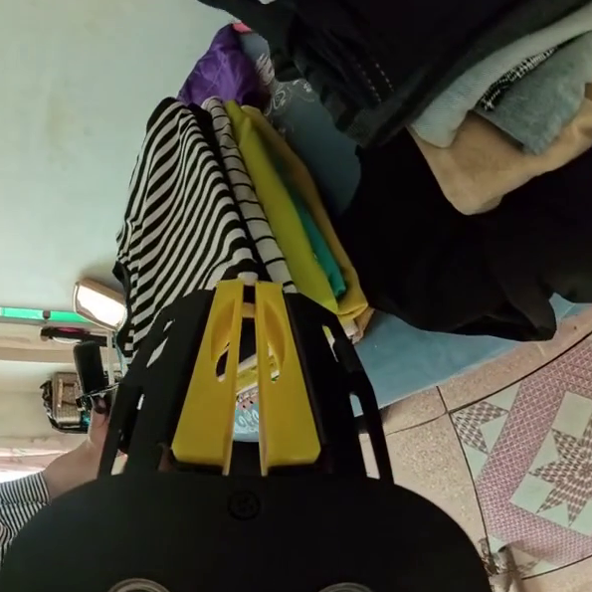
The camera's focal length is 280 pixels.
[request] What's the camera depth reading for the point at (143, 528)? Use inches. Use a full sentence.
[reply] The point at (143, 528) appears at a camera distance of 1.4 in.
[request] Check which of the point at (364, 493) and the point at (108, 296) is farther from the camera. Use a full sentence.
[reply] Out of the point at (364, 493) and the point at (108, 296), the one further from the camera is the point at (108, 296).
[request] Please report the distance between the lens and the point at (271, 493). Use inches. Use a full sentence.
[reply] Measured from the camera, the point at (271, 493) is 1.9 in away.
